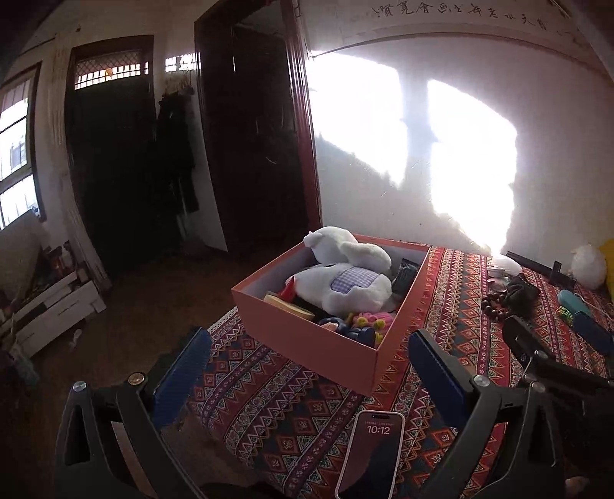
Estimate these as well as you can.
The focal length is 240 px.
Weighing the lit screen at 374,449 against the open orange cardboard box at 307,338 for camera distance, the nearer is the lit screen.
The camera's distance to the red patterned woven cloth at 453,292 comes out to 52.2 cm.
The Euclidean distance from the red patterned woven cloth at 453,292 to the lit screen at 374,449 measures 43.5 cm.
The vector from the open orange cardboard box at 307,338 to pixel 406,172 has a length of 72.6 cm.
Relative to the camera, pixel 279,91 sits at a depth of 92.4 cm.
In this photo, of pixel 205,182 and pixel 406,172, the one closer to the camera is pixel 406,172.
